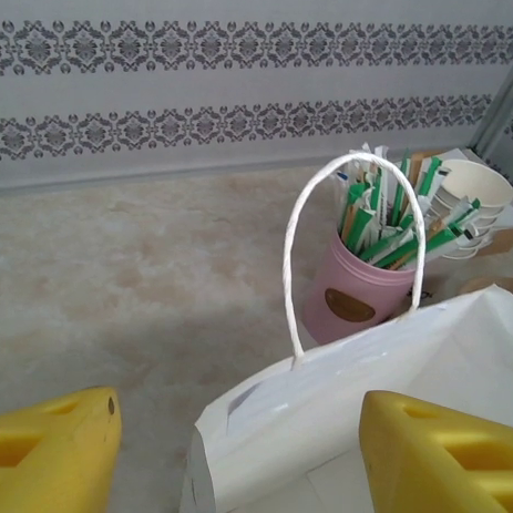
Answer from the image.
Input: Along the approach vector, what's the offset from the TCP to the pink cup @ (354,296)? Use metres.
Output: about 0.328 m
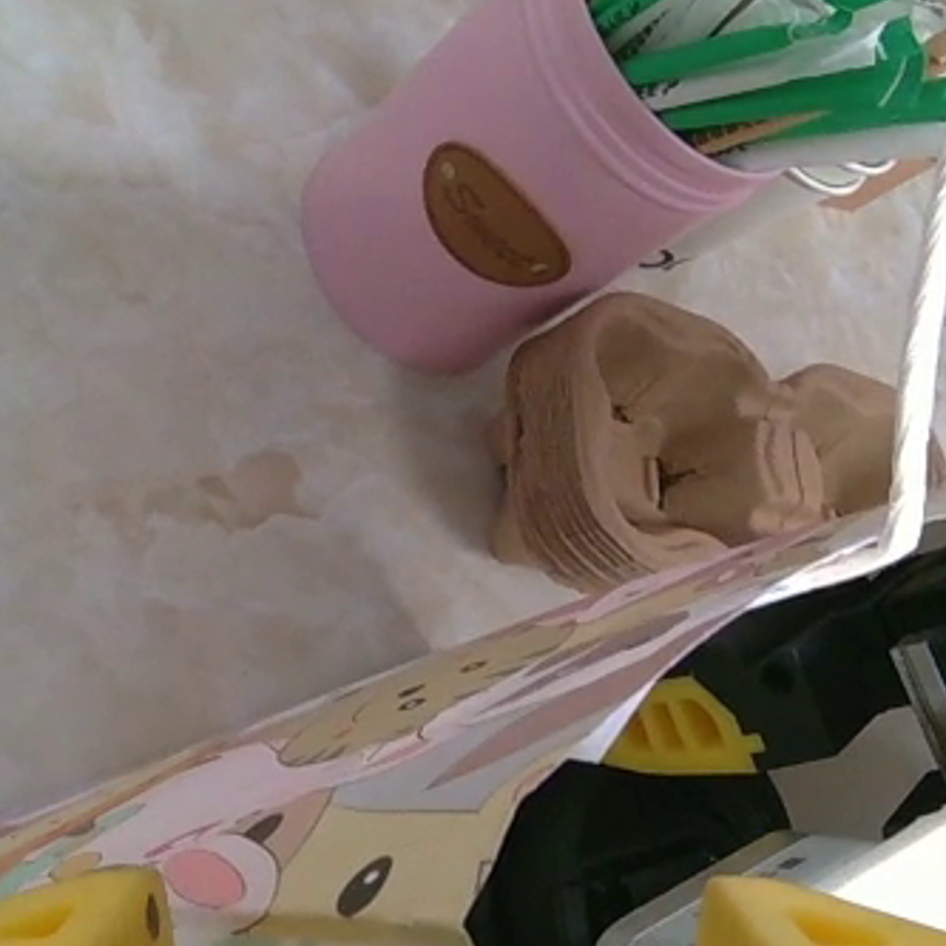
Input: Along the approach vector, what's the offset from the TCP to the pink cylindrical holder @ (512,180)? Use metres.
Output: about 0.288 m
